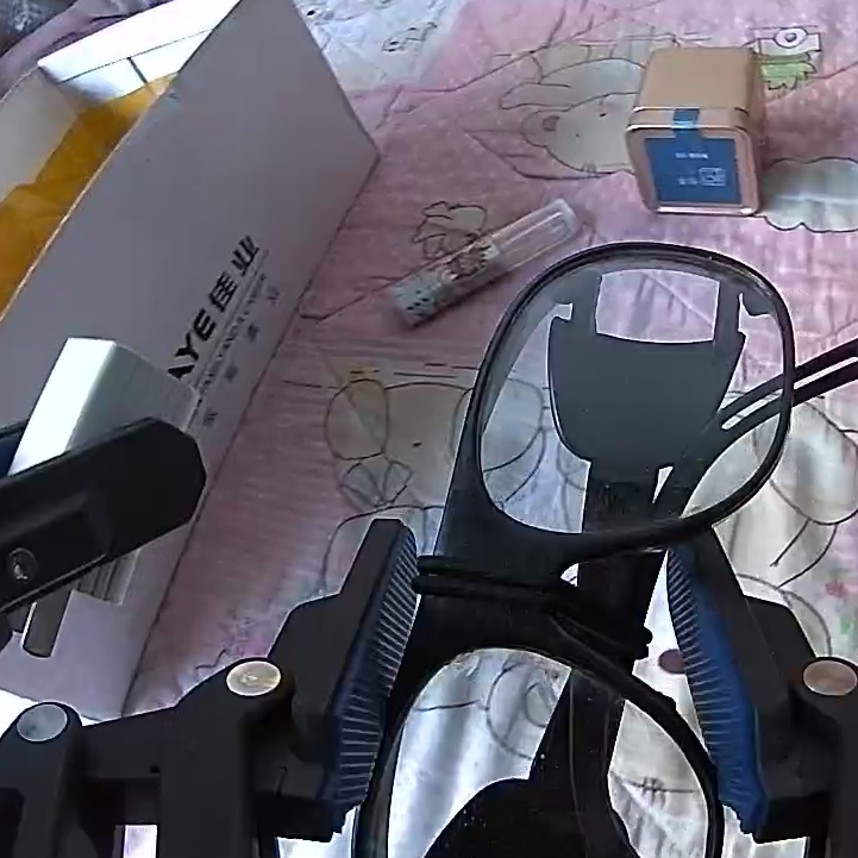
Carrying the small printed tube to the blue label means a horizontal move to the right in the frame.
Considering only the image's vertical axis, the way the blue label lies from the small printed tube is up.
